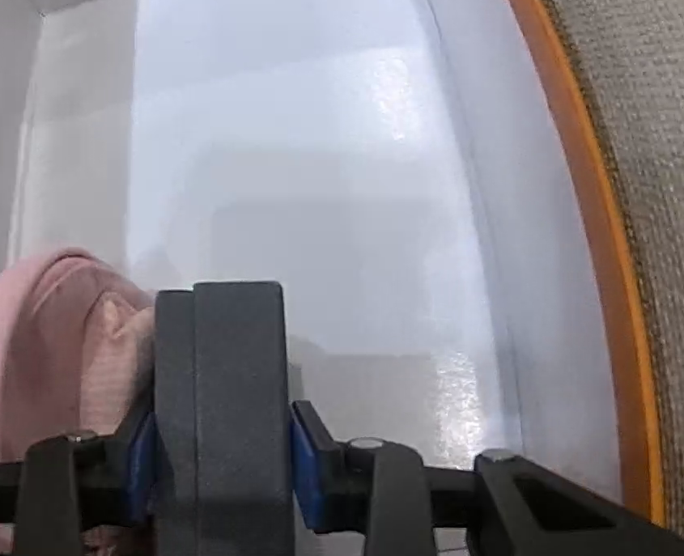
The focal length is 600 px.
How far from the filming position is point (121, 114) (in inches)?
10.28

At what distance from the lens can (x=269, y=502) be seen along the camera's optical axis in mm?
116

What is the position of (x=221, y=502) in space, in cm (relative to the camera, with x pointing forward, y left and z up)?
(11.5, 2.3, -4.5)

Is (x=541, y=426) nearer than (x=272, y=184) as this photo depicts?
Yes

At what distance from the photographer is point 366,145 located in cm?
24.0

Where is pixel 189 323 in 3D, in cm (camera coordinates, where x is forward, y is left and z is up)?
(12.8, 3.3, -1.0)

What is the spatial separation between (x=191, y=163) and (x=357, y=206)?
74 mm

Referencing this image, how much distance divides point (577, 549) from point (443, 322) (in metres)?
0.15

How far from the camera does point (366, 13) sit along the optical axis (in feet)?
0.86

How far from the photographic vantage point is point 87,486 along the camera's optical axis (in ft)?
0.27

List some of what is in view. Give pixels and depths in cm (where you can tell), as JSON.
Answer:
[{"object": "grey case", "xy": [225, 414], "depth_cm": 12.1}, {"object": "orange box", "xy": [585, 180]}]

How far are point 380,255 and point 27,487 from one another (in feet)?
0.55

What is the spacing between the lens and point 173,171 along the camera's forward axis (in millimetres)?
247

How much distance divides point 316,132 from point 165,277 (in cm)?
8.5

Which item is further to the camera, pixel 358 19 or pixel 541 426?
pixel 358 19

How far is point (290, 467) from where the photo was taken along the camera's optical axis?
0.12 meters

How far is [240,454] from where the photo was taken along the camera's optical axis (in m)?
0.12
